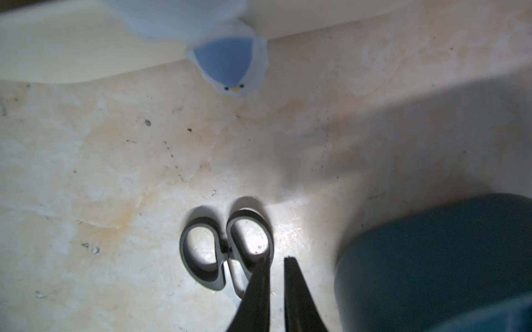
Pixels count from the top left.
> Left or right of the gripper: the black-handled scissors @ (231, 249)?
left
